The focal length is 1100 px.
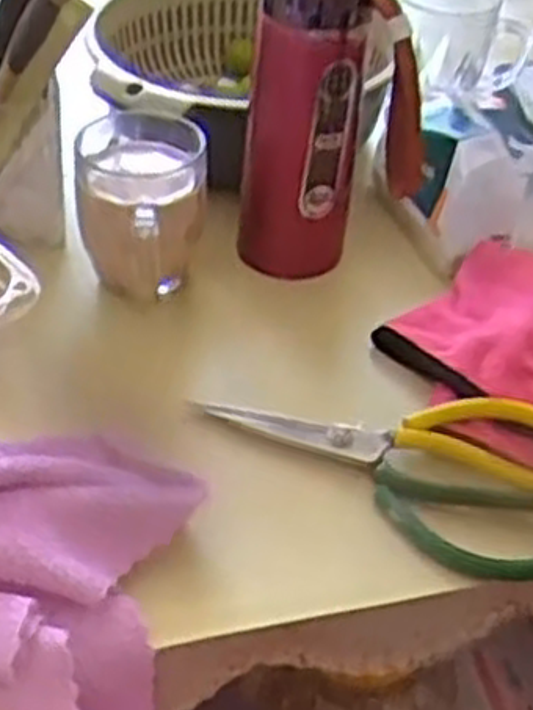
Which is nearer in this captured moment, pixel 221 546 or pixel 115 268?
pixel 221 546

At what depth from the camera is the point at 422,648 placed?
21.59 inches

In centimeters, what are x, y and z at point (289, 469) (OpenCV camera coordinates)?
(1.2, 5.9, 56.7)

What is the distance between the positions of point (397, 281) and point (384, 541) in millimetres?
210

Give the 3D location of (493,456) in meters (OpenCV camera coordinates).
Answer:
(0.116, 0.053, 0.573)

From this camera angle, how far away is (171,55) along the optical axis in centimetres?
88.8

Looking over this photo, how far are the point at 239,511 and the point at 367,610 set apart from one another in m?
0.080

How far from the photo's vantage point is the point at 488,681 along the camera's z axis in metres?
0.814

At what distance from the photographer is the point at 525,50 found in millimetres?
882

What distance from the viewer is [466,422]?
1.921ft

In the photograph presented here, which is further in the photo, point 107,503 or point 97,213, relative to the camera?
point 97,213

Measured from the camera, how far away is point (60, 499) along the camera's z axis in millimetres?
495

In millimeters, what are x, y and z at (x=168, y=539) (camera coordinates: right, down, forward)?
(-47, 89, 523)

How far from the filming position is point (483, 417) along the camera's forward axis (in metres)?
0.588

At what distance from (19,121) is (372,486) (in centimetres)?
29.5

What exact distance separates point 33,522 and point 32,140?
28.5 cm

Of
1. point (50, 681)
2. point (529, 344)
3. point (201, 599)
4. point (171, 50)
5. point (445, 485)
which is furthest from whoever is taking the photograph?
point (171, 50)

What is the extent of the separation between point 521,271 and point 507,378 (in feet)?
0.283

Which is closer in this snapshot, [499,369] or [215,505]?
[215,505]

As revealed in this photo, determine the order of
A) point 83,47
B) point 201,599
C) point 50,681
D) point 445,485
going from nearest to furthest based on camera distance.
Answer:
point 50,681 → point 201,599 → point 445,485 → point 83,47

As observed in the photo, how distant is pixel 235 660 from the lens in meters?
0.521

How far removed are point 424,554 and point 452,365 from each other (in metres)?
0.128

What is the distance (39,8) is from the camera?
1.930 feet
